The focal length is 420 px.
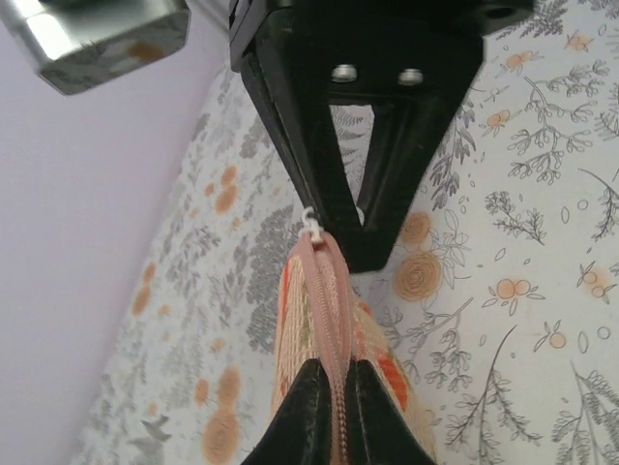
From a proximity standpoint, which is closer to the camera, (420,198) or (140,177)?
(420,198)

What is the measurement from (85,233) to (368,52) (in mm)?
554

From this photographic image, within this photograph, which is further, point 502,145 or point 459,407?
point 502,145

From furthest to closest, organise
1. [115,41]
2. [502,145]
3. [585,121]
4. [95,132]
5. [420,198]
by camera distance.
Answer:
[95,132] → [420,198] → [502,145] → [585,121] → [115,41]

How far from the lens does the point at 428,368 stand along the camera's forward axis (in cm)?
26.7

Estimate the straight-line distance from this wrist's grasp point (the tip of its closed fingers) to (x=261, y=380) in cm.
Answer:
28.4

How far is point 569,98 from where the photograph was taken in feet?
0.930

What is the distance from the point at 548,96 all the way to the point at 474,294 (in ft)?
0.515

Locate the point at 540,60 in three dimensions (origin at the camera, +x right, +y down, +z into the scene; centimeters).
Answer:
(17.8, -13.3, 31.2)

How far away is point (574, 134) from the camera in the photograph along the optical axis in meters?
0.269

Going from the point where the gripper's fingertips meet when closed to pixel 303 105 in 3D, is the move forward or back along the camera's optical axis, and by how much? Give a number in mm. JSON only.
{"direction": "forward", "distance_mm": 19}

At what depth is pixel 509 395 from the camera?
23.0 cm

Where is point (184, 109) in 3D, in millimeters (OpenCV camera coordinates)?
(-211, -206, 715)

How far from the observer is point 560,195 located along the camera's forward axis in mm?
259

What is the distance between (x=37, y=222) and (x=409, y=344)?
1.565ft

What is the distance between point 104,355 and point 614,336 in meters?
0.569

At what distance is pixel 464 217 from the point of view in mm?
298

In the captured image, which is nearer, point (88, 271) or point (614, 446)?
point (614, 446)

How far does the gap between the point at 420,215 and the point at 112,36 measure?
10.27 inches

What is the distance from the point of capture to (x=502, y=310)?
0.253 meters

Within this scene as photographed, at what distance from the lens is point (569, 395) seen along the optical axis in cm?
21.1

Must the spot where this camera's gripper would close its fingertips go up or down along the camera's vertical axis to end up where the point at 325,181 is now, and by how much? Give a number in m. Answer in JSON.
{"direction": "up", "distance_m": 0.049}

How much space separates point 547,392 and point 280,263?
25.3 centimetres

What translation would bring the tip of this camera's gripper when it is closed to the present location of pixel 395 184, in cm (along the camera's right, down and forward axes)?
(2.1, -5.0, 4.0)

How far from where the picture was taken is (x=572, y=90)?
0.933ft

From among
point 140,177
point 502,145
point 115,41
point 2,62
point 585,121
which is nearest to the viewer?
point 115,41

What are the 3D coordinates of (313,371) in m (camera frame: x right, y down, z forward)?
(0.001, 0.028, 0.084)
